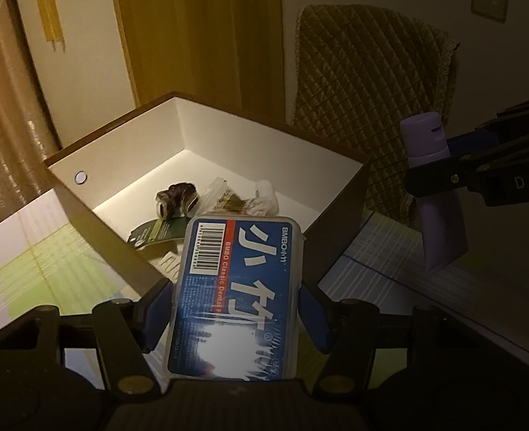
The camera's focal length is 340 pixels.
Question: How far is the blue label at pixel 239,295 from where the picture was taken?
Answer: 14.0 cm.

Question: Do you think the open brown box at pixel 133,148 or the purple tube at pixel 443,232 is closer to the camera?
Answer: The purple tube.

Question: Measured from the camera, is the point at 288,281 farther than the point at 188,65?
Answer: No.

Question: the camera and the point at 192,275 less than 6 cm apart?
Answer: No.

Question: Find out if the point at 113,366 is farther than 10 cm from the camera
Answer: No.

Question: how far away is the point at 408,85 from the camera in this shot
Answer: 69.8 cm.

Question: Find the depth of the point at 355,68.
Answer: 76.7 cm.

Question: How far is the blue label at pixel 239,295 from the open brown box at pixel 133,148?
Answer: 43.1 cm.

